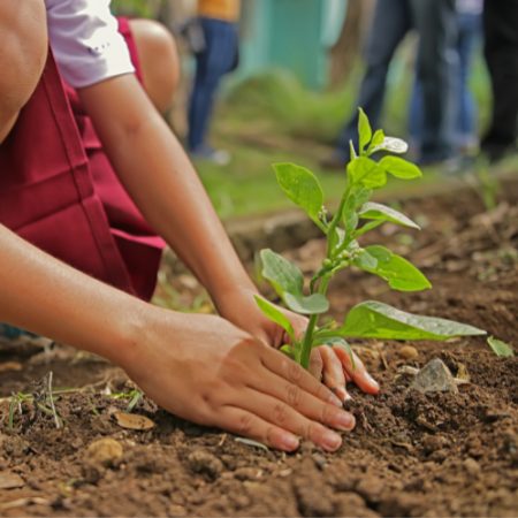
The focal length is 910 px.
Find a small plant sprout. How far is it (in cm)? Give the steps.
Pixel: (352, 256)
Opposite edges: (352, 357), (359, 111)
Apparent span = sqrt((359 - 352)^2 + (357 - 111)^2) = 246 px
True span: about 17.0 cm
Distance from the camera = focal length * true span / apparent span = 910 * 17.0 / 246 = 62.9 cm
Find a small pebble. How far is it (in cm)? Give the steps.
Pixel: (104, 451)
Opposite edges: (86, 455), (121, 448)
Apparent span = sqrt((121 - 86)^2 + (455 - 448)^2) = 36 px
True span: about 2.4 cm
Distance from the camera = focal length * true span / apparent span = 910 * 2.4 / 36 = 60.7 cm
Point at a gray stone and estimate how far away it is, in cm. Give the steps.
Pixel: (434, 379)
Opposite edges: (414, 378), (454, 379)
Apparent span = sqrt((454 - 414)^2 + (379 - 378)^2) = 40 px
True span: about 3.0 cm
Distance from the camera = focal length * true span / apparent span = 910 * 3.0 / 40 = 68.2 cm
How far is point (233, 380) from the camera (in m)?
0.63
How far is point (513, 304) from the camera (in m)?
0.89
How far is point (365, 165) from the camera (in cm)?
61.3
